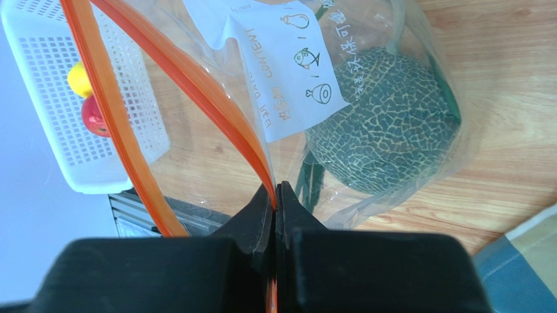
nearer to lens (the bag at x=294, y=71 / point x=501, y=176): The bag at x=294, y=71
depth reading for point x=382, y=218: 12.9 inches
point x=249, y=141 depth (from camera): 4.6 inches
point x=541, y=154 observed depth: 9.2 inches
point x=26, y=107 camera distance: 22.0 inches
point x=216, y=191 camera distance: 18.8 inches
